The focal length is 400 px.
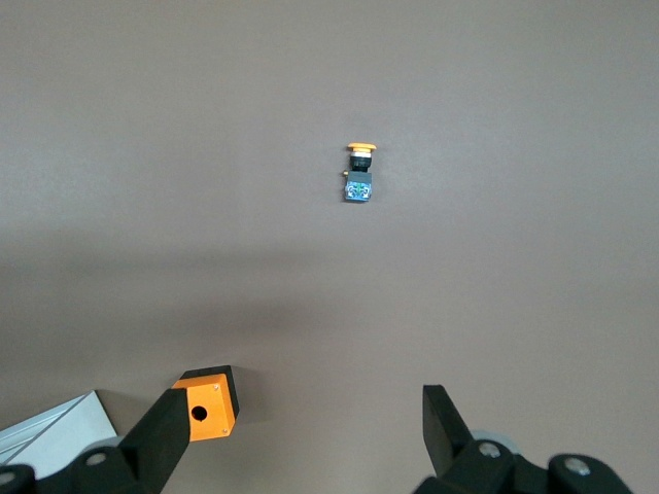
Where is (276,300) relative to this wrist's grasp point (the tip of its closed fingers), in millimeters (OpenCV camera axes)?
(-70, 15, 418)

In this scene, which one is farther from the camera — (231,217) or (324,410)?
(324,410)

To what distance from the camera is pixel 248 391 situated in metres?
0.599

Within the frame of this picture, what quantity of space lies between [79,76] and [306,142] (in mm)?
322

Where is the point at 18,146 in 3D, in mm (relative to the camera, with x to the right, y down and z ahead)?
(-439, -143, 551)

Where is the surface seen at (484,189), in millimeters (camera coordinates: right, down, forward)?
(216, -83, 562)

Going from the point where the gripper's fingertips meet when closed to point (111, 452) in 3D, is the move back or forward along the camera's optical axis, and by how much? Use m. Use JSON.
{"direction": "back", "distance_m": 0.056}

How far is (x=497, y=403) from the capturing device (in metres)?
0.603

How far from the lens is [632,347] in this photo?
1.941 ft

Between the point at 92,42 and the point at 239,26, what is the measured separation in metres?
0.201

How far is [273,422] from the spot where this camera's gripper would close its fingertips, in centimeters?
49.4

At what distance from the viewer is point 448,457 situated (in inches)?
4.56

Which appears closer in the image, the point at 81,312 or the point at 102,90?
the point at 102,90

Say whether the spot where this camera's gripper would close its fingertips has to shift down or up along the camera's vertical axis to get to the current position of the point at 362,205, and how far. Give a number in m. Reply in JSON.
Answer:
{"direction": "up", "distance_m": 0.121}

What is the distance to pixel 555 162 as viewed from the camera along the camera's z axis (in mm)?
557

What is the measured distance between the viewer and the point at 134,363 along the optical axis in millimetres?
593

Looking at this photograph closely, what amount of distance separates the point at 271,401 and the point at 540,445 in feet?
1.380

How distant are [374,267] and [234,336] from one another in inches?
9.05

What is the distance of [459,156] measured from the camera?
21.90 inches

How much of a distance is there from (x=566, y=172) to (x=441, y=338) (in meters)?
0.296

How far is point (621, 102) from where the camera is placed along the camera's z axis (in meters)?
0.547

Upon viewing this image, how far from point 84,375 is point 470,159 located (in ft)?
2.129

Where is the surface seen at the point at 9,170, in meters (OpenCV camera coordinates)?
(-0.454, -0.110, 0.556)

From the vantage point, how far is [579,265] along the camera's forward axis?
576mm

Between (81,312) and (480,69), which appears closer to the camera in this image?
(480,69)
